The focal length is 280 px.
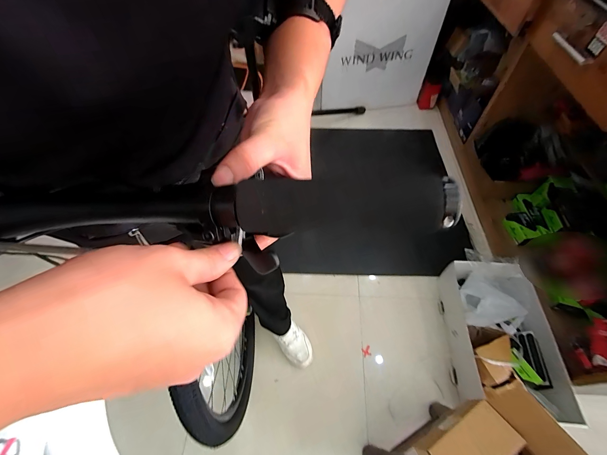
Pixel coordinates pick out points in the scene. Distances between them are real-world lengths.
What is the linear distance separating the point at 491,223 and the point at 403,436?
1010 millimetres

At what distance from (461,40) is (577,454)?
1.967 m

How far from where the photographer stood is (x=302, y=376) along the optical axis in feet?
3.441

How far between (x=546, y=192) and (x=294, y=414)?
137.1 cm

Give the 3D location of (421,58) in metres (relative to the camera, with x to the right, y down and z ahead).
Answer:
(0.723, -1.038, 1.730)

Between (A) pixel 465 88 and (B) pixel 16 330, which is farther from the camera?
(A) pixel 465 88

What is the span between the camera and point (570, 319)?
38.21 inches

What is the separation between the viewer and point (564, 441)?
19.87 inches

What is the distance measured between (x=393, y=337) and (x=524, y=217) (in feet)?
2.707

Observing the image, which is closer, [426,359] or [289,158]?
[289,158]

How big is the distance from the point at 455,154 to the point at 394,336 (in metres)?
1.174

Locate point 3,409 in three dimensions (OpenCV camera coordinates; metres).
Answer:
(-0.093, 0.056, 0.087)

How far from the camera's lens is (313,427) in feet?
3.118

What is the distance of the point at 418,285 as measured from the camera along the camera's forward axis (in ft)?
4.114

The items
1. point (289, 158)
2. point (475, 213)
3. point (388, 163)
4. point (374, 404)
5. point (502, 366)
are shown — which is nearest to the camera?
point (289, 158)

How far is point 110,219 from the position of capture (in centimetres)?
19.0

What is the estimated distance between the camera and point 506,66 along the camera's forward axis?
129.4cm

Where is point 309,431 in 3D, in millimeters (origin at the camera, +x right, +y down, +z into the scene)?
(21, 682, 944)

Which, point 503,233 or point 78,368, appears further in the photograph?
point 503,233

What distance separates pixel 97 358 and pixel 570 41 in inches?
53.30

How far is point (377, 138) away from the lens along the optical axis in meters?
1.814

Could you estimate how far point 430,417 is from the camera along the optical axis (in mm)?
962

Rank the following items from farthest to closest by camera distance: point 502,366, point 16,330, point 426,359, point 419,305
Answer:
point 419,305 → point 426,359 → point 502,366 → point 16,330
